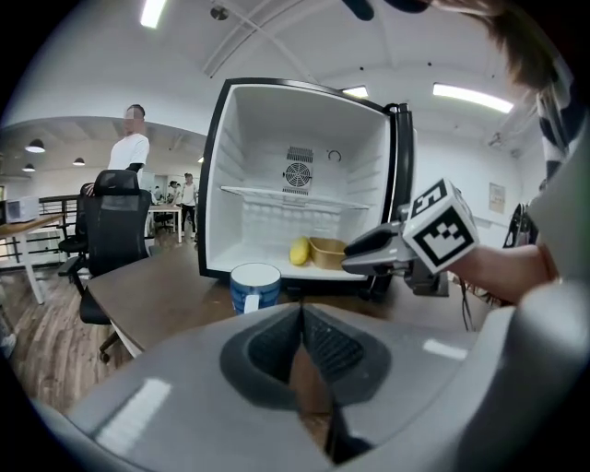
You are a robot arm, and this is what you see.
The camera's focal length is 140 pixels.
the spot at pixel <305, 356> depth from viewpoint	16.2 cm
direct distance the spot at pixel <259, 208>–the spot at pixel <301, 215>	15.2 cm
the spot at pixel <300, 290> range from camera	31.1 cm
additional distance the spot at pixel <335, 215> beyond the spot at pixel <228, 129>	25.3 cm
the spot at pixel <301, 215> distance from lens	49.4 cm
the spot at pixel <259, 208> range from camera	47.3 cm
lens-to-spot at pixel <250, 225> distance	47.9 cm
